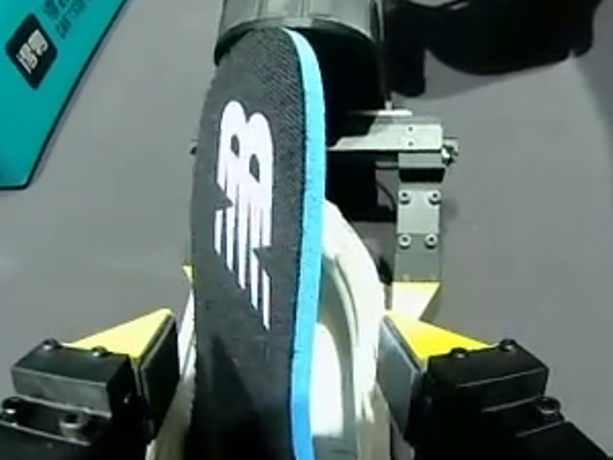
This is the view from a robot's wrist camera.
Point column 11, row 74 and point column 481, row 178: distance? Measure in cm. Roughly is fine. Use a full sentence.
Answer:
The actual distance between point column 11, row 74 and point column 481, row 178 is close to 38 cm.
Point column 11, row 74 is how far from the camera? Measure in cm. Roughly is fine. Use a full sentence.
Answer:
Looking through the camera, point column 11, row 74 is about 30 cm away.
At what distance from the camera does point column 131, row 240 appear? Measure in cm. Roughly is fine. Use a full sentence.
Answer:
Point column 131, row 240 sits 29 cm from the camera.
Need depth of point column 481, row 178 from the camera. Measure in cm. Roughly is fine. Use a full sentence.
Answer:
The range from the camera to point column 481, row 178 is 26 cm.
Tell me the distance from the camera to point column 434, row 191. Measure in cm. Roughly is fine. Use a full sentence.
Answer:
The distance between the camera and point column 434, row 191 comes out to 19 cm.
